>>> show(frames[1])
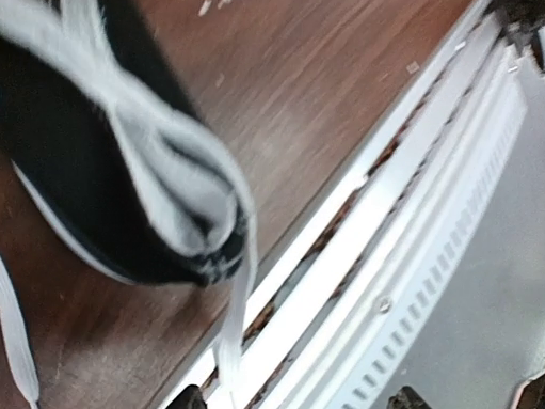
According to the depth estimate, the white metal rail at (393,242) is 0.209m from the camera.
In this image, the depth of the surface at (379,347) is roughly 0.208m.
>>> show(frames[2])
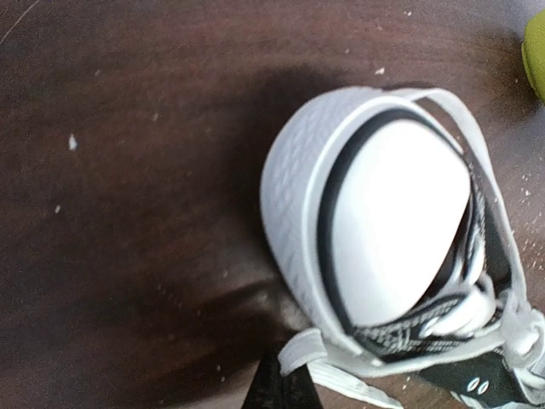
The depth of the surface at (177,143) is 0.085m.
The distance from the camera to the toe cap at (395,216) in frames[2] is 0.066m.
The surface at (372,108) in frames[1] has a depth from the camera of 0.198m.
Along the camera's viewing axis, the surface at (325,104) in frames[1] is 0.181m out.
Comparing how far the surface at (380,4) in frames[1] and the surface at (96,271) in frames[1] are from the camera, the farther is the surface at (380,4) in frames[1].
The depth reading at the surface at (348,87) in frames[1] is 0.188m.
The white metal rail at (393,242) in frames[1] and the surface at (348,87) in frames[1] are 0.095m apart.
